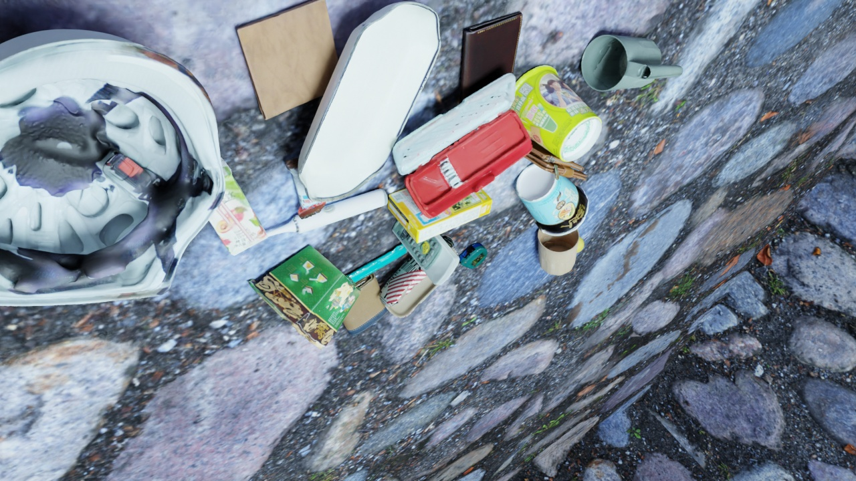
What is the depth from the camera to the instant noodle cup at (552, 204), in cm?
111.3
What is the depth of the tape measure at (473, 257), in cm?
118.4
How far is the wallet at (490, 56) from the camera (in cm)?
84.4
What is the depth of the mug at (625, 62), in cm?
95.6
